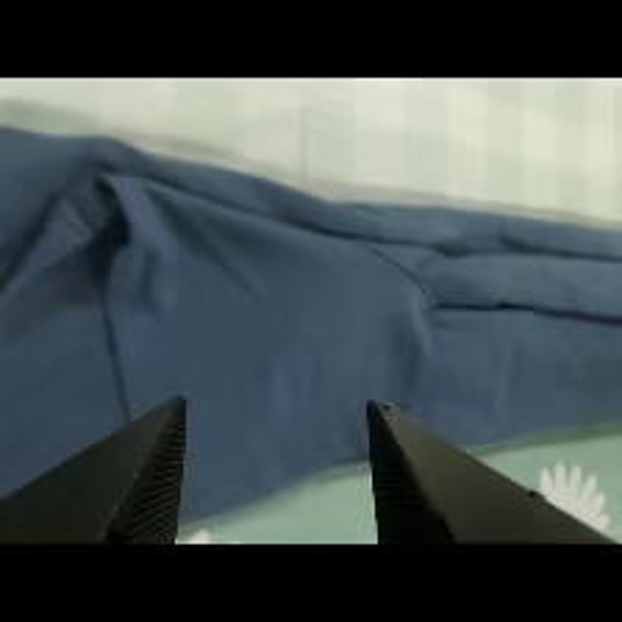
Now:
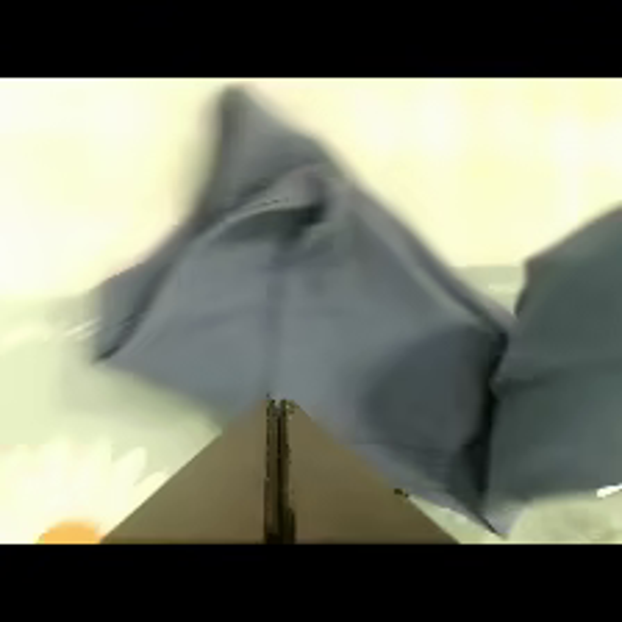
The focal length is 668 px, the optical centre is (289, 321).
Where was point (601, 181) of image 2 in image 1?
out of view
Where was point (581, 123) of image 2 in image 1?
out of view
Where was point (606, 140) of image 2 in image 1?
out of view
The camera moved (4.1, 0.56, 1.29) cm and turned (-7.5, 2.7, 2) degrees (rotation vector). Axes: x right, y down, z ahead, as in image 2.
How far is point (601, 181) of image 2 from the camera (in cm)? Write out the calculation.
Match in image 1: out of view, so can't triangulate
Estimated depth ≈ 58.1 cm
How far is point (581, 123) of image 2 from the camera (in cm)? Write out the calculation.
Match in image 1: out of view, so can't triangulate
Estimated depth ≈ 56.1 cm
